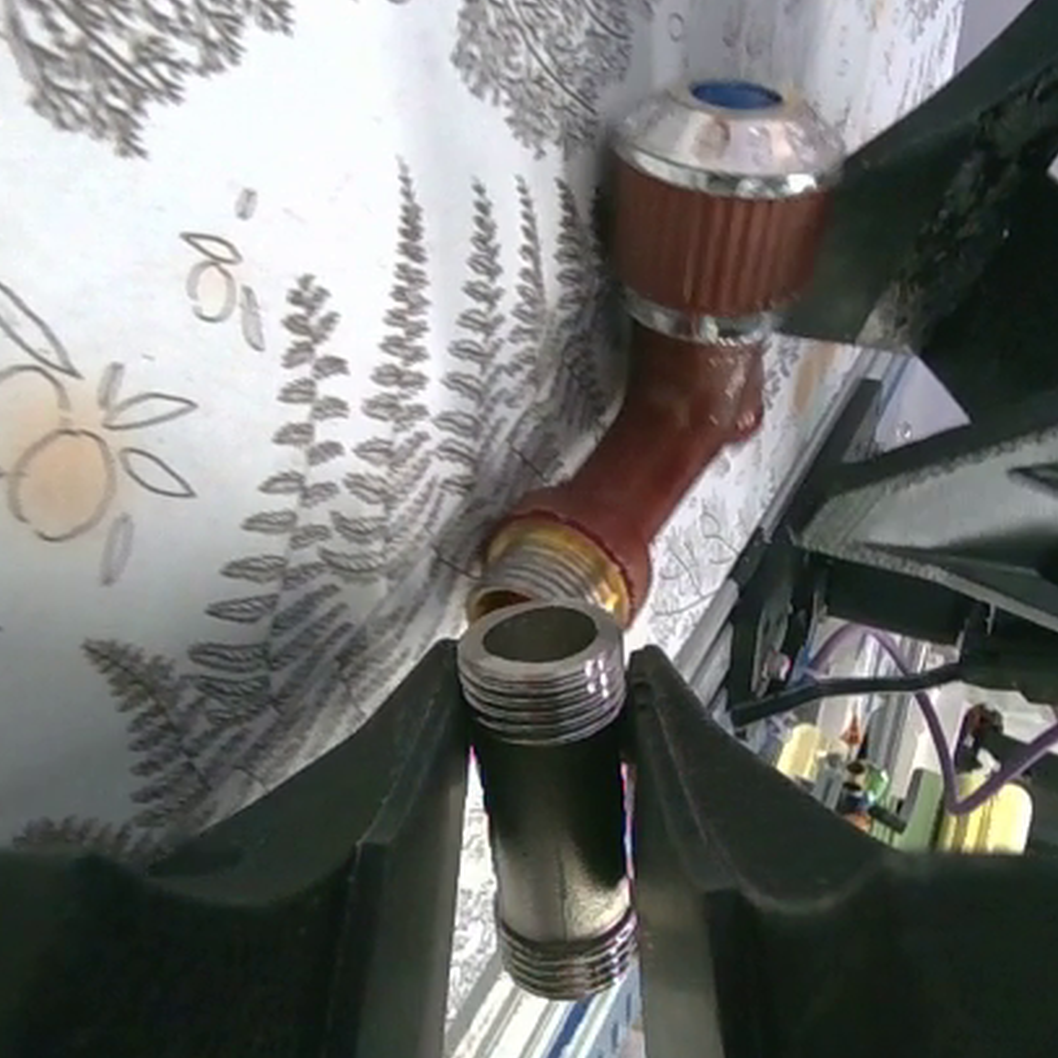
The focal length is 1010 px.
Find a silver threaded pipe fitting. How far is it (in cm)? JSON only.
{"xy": [544, 679], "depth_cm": 11.5}
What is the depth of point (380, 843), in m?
0.08
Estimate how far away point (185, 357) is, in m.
0.10
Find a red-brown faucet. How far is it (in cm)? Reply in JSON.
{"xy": [729, 162], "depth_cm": 15.5}
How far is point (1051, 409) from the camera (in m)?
0.16
